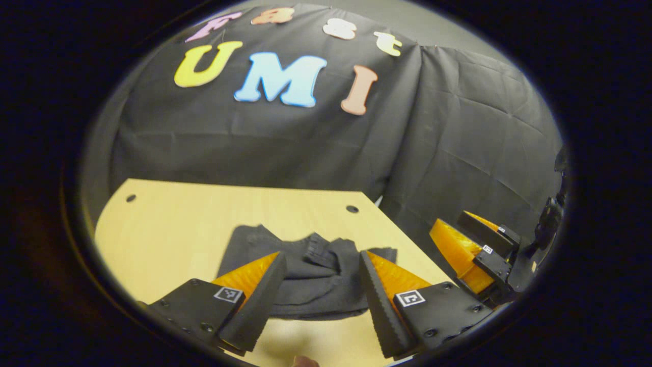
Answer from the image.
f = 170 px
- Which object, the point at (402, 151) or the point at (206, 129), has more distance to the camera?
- the point at (402, 151)
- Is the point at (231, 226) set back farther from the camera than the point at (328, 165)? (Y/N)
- N
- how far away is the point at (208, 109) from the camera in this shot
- 45.4 cm
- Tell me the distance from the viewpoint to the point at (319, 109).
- 58.9 cm
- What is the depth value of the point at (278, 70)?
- 44.4 cm
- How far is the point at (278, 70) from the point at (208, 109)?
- 33.2 cm
